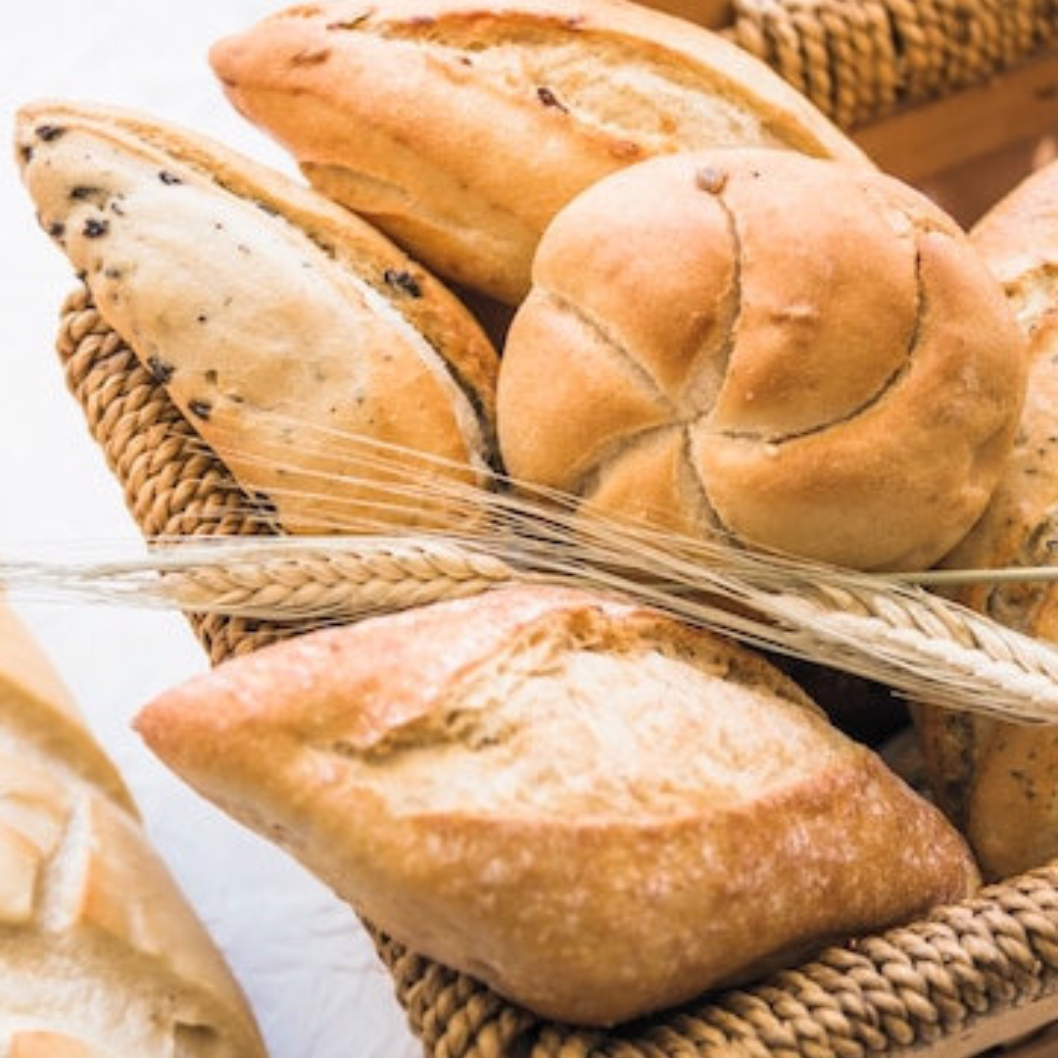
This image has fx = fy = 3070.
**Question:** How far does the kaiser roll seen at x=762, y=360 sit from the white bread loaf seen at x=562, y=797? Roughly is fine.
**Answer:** 4 inches or so.

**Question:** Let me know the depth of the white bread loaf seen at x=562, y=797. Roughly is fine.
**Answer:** Looks like 21 inches.

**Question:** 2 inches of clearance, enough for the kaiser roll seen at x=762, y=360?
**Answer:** No.

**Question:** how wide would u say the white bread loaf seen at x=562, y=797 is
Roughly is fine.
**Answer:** I'd put it at 3 inches.

